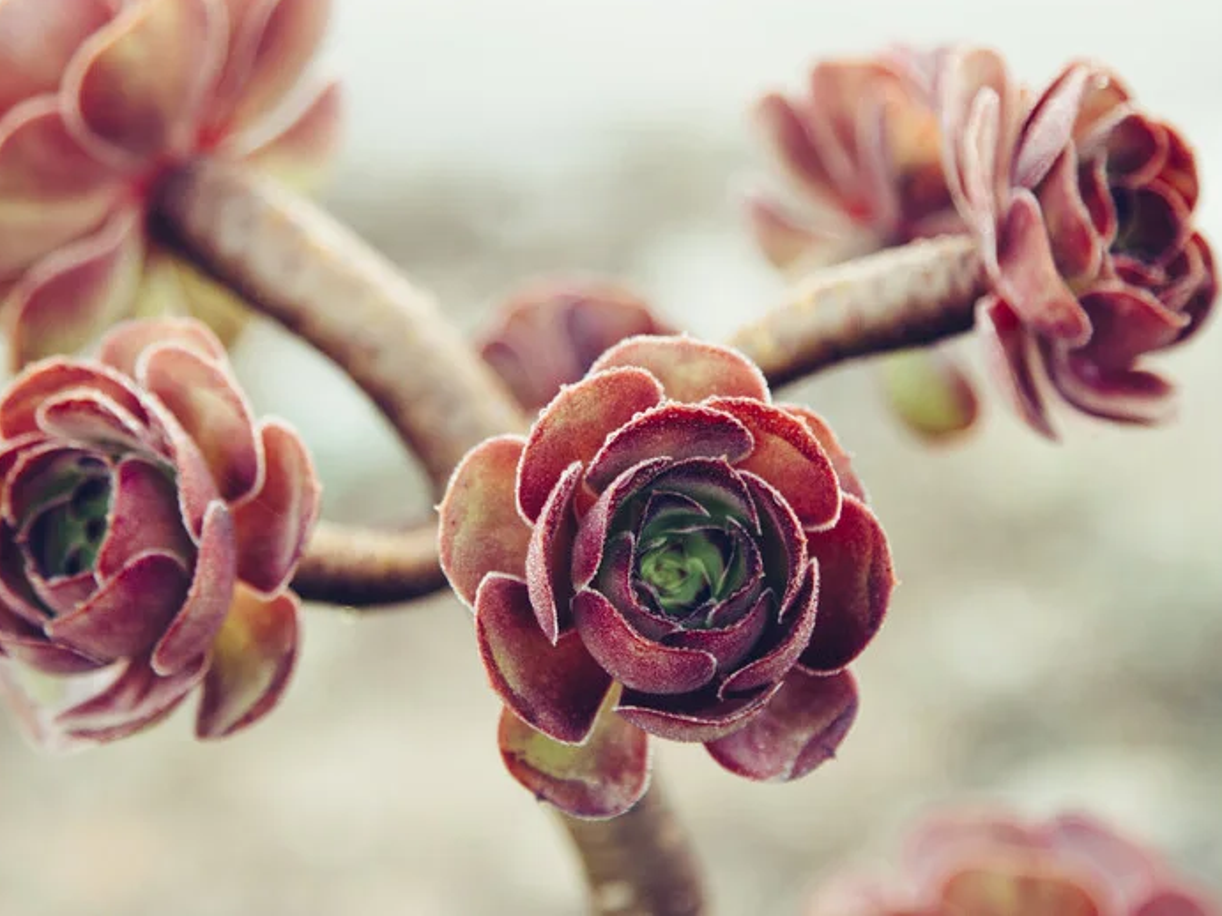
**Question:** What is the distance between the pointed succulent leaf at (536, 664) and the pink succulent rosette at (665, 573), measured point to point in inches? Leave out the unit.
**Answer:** 1.0

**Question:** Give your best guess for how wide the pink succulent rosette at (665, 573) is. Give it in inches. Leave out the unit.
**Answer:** 3.0

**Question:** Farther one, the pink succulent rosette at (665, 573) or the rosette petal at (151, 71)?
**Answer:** rosette petal

